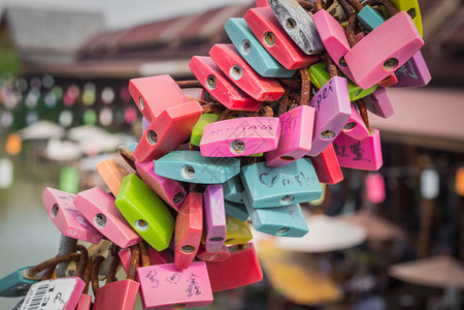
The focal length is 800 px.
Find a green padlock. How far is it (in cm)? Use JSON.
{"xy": [145, 212], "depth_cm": 38.6}
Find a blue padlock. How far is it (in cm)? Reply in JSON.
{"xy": [196, 167], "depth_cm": 36.8}
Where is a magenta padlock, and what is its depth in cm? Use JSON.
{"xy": [330, 114], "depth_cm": 35.4}
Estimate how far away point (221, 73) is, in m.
0.385
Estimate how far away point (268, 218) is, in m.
0.370
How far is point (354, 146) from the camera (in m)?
0.397
